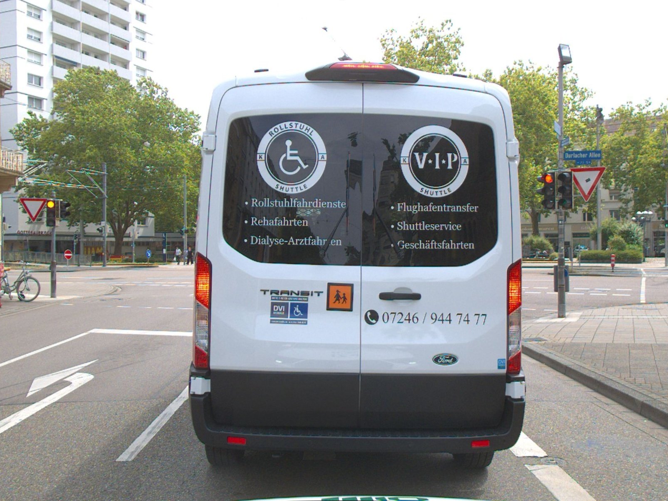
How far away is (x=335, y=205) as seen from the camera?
12.3 ft

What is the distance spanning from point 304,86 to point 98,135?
73729 millimetres

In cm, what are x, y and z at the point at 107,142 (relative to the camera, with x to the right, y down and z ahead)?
(-2431, -1107, 7241)

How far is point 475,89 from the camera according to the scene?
3.91 meters

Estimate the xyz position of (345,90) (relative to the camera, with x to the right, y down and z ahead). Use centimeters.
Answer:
(7, -88, 388)

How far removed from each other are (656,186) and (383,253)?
269 feet

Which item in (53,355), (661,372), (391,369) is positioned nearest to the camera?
(391,369)

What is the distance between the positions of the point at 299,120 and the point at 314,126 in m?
0.09

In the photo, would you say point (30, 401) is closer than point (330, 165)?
No

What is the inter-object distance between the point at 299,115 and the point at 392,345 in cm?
133

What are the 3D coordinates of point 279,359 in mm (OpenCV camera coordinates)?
(-297, 568, 3691)

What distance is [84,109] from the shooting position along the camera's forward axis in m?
75.0

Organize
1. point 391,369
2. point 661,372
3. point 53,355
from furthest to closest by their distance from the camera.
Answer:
1. point 53,355
2. point 661,372
3. point 391,369

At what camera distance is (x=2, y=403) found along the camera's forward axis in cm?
699

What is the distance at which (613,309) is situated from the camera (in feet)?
55.2

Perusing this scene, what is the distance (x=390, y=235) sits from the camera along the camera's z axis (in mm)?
3808

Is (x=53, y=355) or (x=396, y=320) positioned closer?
(x=396, y=320)

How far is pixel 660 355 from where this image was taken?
8768 millimetres

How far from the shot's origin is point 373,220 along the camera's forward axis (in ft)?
12.5

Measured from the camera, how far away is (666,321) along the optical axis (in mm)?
13041

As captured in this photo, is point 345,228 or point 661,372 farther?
point 661,372

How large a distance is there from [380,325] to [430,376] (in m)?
0.38

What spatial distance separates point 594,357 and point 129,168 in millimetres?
70403
